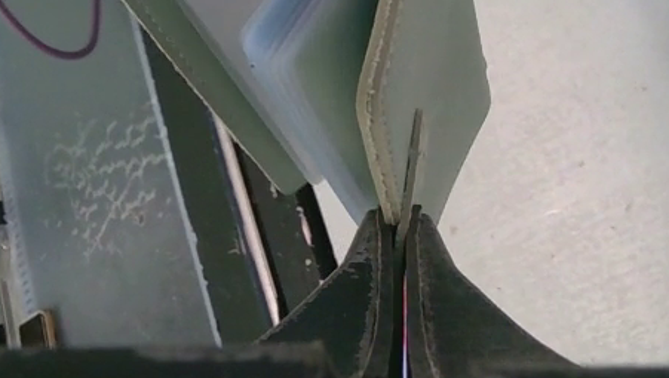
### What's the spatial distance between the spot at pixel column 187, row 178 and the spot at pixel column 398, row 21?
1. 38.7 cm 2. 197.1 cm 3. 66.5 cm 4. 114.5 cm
1. 38.7 cm

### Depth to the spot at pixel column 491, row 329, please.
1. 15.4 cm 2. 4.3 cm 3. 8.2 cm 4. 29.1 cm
3. 8.2 cm

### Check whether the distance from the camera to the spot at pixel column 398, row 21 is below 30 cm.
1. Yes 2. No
1. Yes

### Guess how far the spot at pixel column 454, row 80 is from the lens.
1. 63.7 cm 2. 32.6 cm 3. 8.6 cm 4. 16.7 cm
4. 16.7 cm

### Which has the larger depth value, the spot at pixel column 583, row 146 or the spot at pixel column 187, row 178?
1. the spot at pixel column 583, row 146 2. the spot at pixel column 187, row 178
2. the spot at pixel column 187, row 178

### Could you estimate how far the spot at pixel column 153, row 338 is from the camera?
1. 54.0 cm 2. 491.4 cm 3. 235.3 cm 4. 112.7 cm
1. 54.0 cm

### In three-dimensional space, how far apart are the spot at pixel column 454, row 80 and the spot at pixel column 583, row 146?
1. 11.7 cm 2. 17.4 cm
1. 11.7 cm

